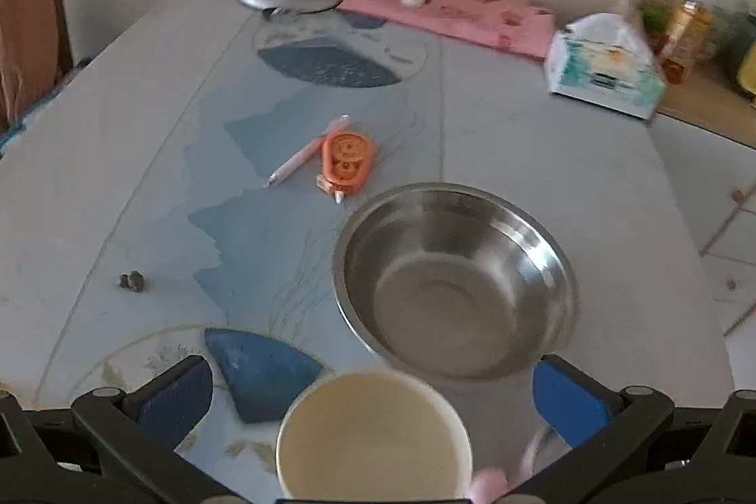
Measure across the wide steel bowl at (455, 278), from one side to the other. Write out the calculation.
Actual size: about 16.3 cm
Edge pixels: (454, 184), (454, 380)
Size in pixels = 380 - 184 = 196 px
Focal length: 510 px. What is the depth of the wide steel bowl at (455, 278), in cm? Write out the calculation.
Distance = focal length * actual size / size in pixels = 510 * 16.3 / 196 = 42.4 cm
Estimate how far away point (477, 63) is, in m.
0.70
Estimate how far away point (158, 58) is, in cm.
60.6
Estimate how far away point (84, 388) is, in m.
0.32
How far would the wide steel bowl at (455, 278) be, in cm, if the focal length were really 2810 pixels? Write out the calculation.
Distance = focal length * actual size / size in pixels = 2810 * 16.3 / 196 = 233.7 cm
